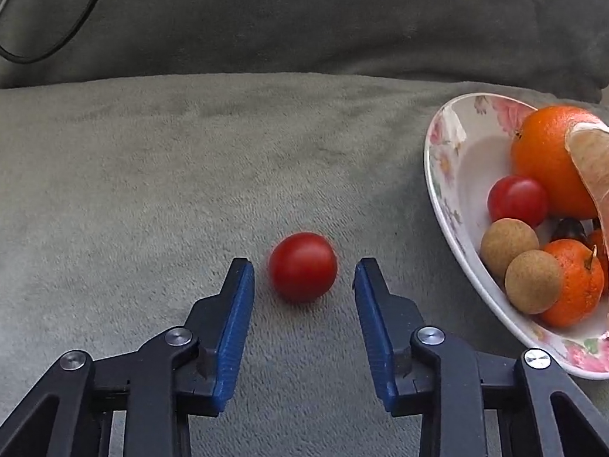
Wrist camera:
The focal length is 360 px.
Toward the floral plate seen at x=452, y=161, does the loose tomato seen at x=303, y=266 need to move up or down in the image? up
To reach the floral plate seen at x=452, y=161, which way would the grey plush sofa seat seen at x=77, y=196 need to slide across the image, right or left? right
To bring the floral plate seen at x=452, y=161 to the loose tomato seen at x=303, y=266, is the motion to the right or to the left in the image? left
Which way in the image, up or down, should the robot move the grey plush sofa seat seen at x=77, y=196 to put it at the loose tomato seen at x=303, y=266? down
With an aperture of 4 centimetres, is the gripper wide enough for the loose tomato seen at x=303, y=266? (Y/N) Y
